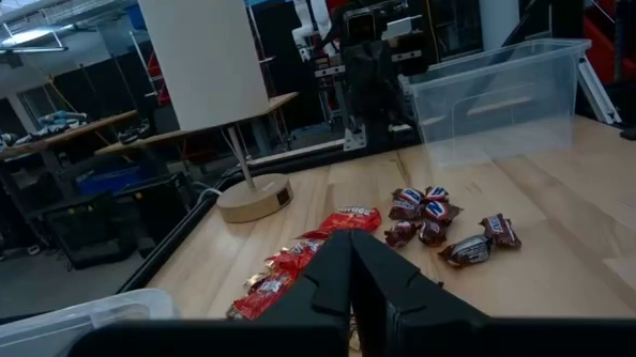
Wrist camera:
[INFO] proximity winner the surface at (186, 161) vs the surface at (194, 275): surface at (194, 275)
[INFO] distance from camera to the surface at (577, 197) (m): 0.406
[INFO] estimated depth of the surface at (400, 273) (m): 0.073
[INFO] excess range of the surface at (17, 45) relative to the surface at (607, 172) (m): 3.879
[INFO] distance from camera to the surface at (384, 216) (m): 0.487
